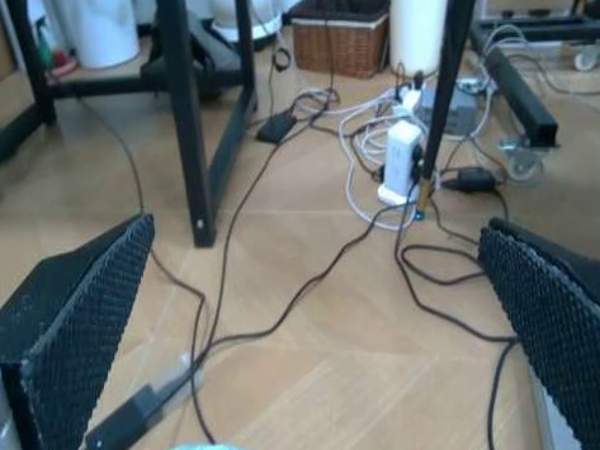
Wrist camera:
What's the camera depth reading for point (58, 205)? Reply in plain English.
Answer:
49.7 in from the camera.
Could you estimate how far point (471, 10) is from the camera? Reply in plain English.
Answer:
Point (471, 10) sits about 32.7 in away.
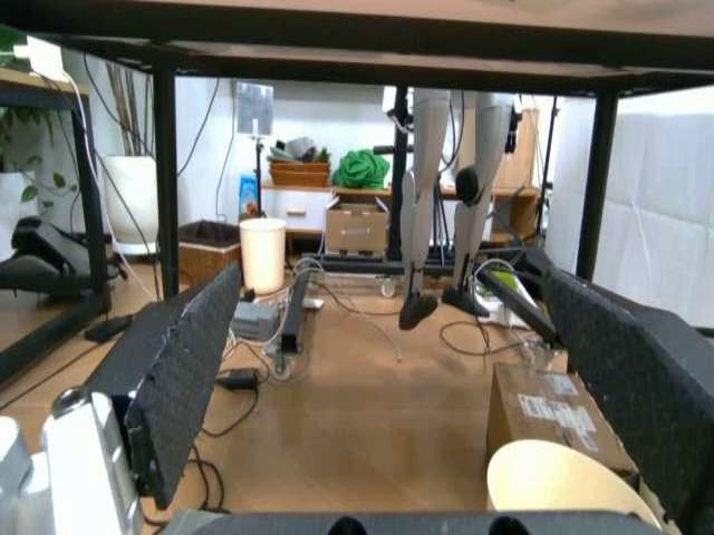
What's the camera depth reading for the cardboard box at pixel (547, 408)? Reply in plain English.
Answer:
31.5 in from the camera.
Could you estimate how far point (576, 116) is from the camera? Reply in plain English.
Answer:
Point (576, 116) sits about 79.1 in away.
